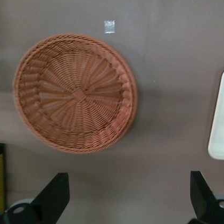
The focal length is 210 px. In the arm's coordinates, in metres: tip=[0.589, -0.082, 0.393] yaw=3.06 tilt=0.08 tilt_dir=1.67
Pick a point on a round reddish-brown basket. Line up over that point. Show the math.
Round reddish-brown basket: pixel (75, 92)
Going straight down, the gripper lands at: (135, 87)
Gap right in the image: about -0.156 m
Gap up in the image: about -0.021 m
Image right, in the arm's axes = (cos(yaw), sin(yaw)) = (cos(3.06), sin(3.06)) = (-0.997, 0.082)
Image up, in the arm's axes = (-sin(yaw), cos(yaw)) = (-0.082, -0.997)
Move = gap right * image right + gap up * image up = -0.156 * (-0.997, 0.082) + (-0.021) * (-0.082, -0.997) = (0.157, 0.008) m
Goal = tip + move = (0.589, -0.082) + (0.157, 0.008) = (0.746, -0.074) m
Distance to move = sqrt(0.157^2 + 0.008^2) = 0.157 m
Lined up before moving (within 0.02 m)? 0.157 >= 0.02, so no
